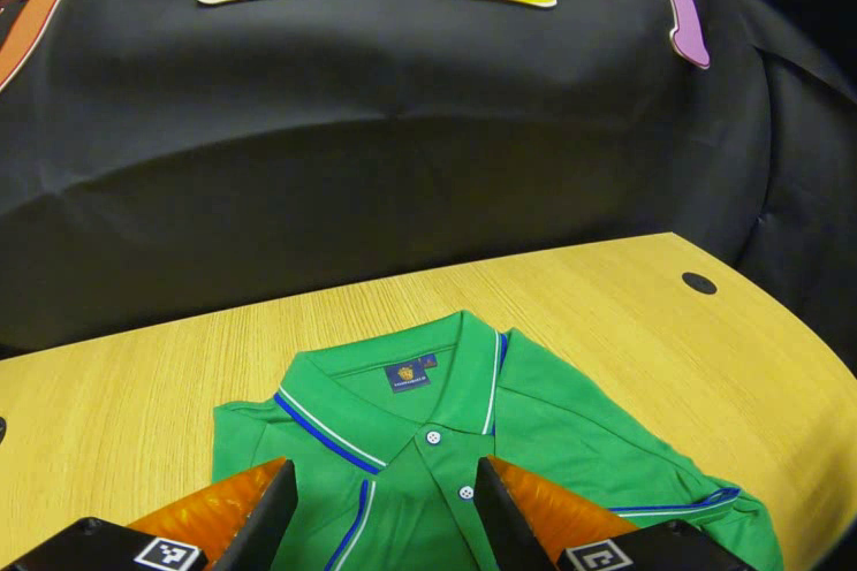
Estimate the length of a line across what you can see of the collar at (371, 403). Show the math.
True size ≈ 14.4 cm
Edge pixels: (298, 423), (498, 371)
Size in the image = √((498 − 298)² + (423 − 371)²) = 207 px
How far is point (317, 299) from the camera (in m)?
0.359
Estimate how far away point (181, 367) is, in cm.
28.1
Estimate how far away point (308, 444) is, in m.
0.223
